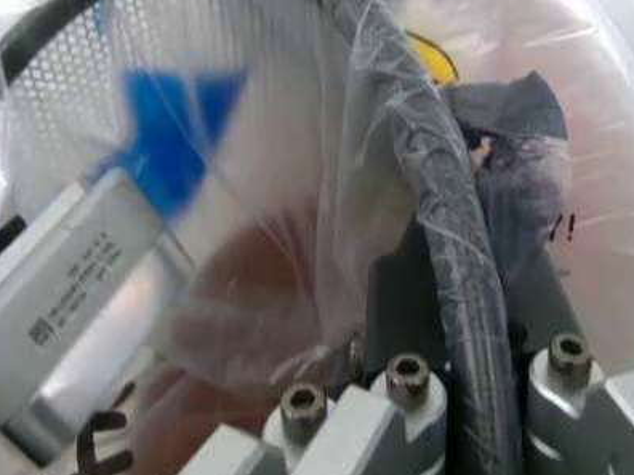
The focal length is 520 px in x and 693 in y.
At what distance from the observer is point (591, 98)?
0.279 meters

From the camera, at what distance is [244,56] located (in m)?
0.154

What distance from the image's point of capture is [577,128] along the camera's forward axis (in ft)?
0.941

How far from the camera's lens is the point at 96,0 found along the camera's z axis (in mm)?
162

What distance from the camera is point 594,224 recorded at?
0.298 metres

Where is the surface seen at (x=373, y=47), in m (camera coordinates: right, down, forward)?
(0.012, -0.031, 0.110)

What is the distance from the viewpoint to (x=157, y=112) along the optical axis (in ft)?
0.577

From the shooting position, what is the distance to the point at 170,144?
0.595ft

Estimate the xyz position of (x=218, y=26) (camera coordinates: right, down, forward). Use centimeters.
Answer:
(-2.7, -4.5, 15.2)

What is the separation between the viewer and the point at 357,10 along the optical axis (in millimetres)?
114

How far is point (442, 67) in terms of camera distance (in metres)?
0.319

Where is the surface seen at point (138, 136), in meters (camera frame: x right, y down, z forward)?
(-0.058, -0.025, 0.181)

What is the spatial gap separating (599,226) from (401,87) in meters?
0.246
